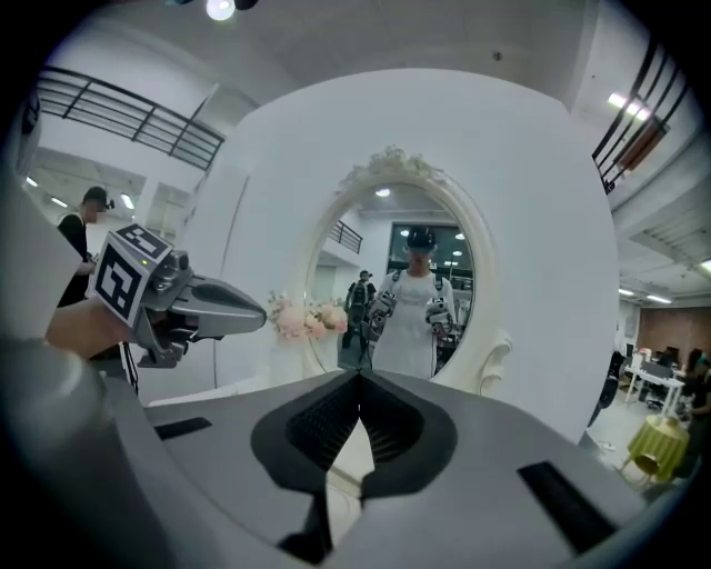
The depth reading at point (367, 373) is 9.8 cm.
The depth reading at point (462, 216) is 29.9 cm.
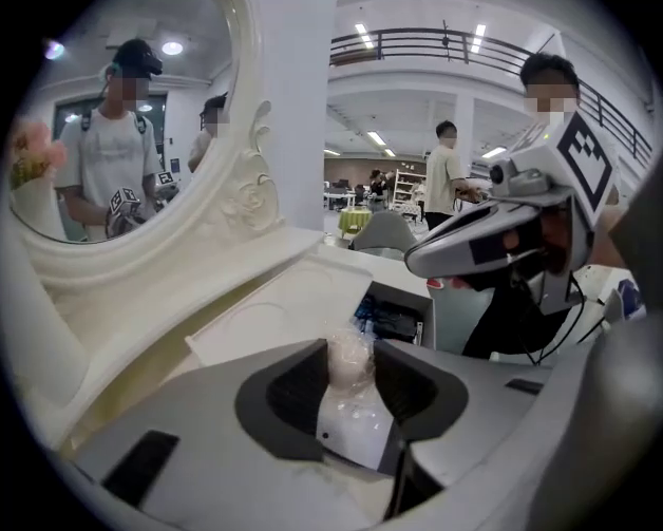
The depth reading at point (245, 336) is 15.8 cm.
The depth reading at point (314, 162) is 52.5 cm.
